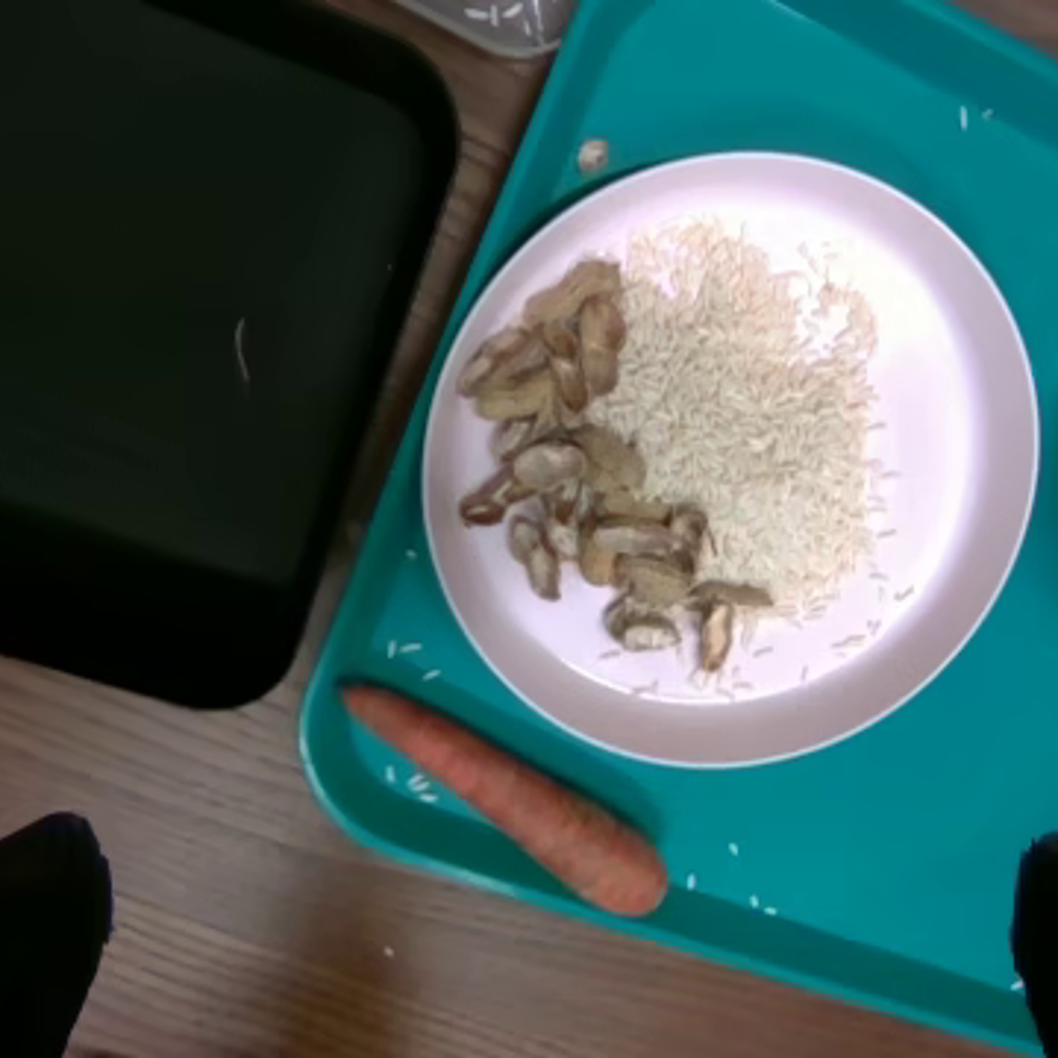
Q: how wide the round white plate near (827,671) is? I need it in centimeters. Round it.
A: It's about 19 cm across.
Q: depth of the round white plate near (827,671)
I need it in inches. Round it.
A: 13 in.
